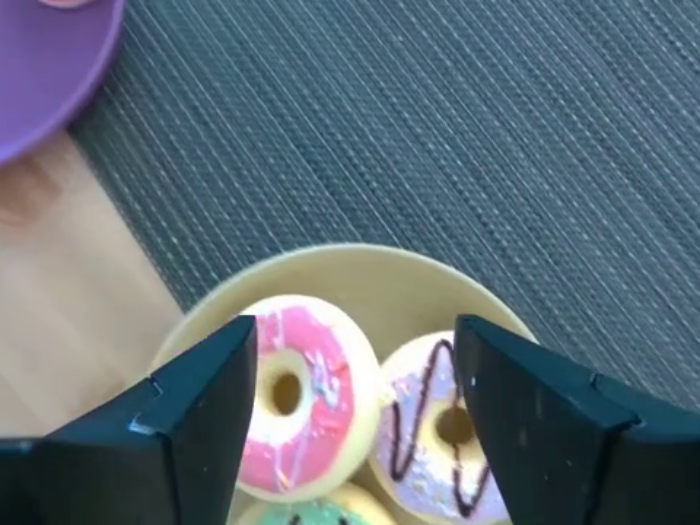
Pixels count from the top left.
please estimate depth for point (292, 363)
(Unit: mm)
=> Approximately 192 mm.
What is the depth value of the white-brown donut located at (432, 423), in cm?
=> Approximately 20.2 cm.
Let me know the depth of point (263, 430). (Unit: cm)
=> Approximately 18.7 cm.
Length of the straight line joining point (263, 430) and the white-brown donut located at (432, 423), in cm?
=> Approximately 7.1 cm.
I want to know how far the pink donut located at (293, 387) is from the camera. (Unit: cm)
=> Approximately 19.9 cm.
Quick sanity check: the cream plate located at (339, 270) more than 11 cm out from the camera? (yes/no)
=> Yes.
